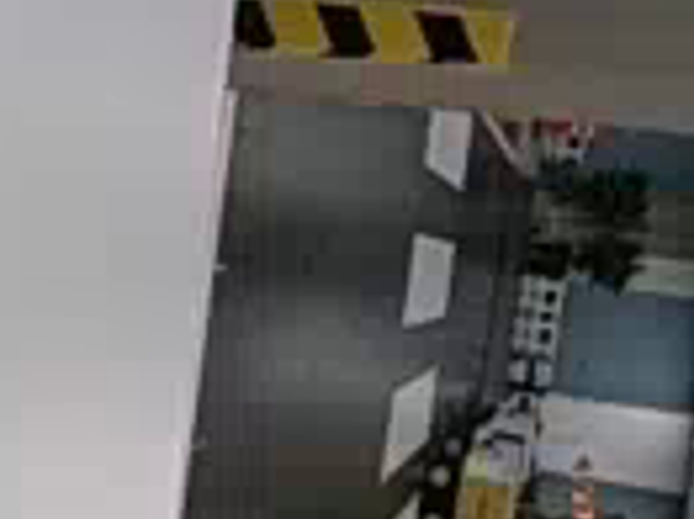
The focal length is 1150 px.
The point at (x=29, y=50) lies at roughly 39 cm from the camera.
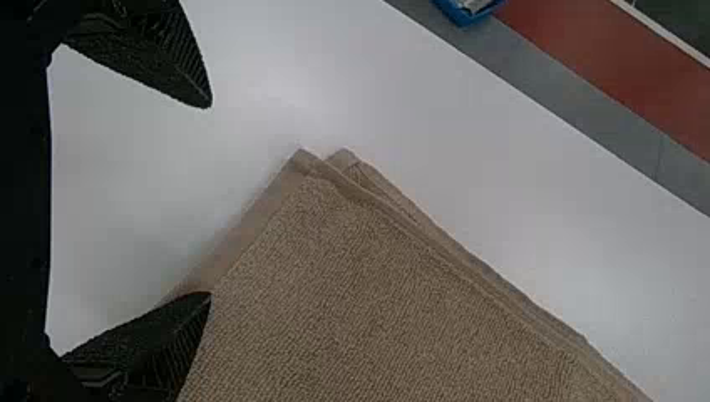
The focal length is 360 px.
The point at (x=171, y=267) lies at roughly 19 cm from the camera.
